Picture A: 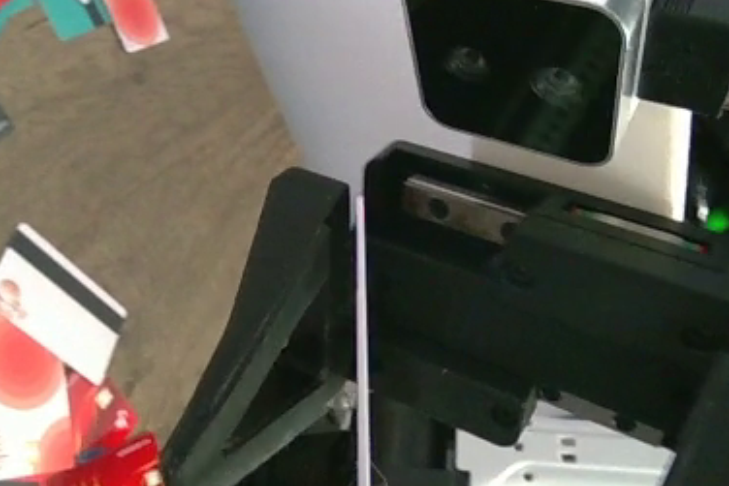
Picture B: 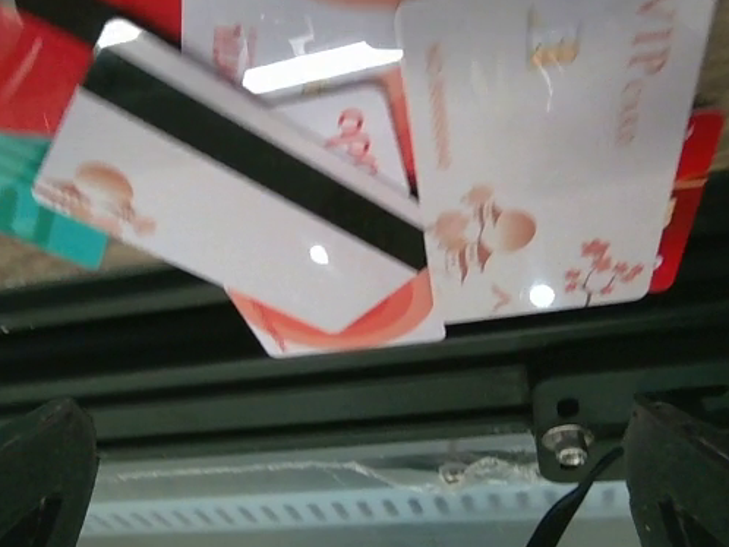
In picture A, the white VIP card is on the left.
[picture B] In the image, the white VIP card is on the right.
